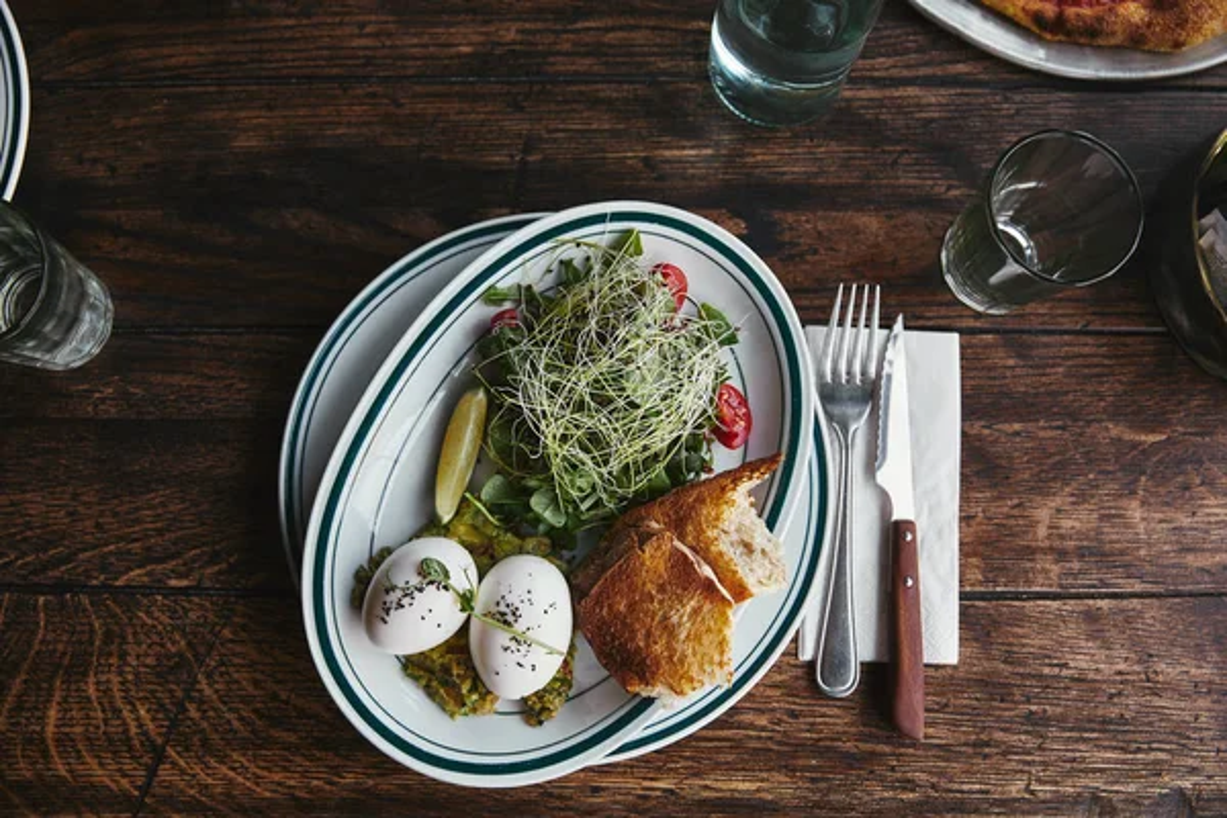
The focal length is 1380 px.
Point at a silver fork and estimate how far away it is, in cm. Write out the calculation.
Location: (843, 416)
Opposite edges: (835, 694), (855, 285)
Size in the image = √((855 − 835)² + (694 − 285)²) = 409 px
Physical size ≈ 20.3 cm
Distance = focal length × physical size ÷ size in the image = 1380 × 20.3 ÷ 409 = 68.5 cm
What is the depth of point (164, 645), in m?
0.686
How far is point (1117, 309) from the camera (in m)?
0.718
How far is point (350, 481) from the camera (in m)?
0.631
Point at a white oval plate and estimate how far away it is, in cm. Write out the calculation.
Location: (405, 477)
Opposite edges: (356, 722), (712, 228)
Size in the image = √((712 − 356)² + (722 − 228)²) = 609 px
Physical size ≈ 28.5 cm
Distance = focal length × physical size ÷ size in the image = 1380 × 28.5 ÷ 609 = 64.6 cm
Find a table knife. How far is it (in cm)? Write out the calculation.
Location: (900, 540)
Opposite edges: (896, 320), (913, 737)
Size in the image = √((913 − 896)² + (737 − 320)²) = 417 px
Physical size ≈ 20.5 cm
Distance = focal length × physical size ÷ size in the image = 1380 × 20.5 ÷ 417 = 67.8 cm
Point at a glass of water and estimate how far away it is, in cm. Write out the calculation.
Location: (1043, 223)
Opposite edges: (951, 289), (1127, 166)
Size in the image = √((1127 − 951)² + (289 − 166)²) = 215 px
Physical size ≈ 10.7 cm
Distance = focal length × physical size ÷ size in the image = 1380 × 10.7 ÷ 215 = 68.7 cm
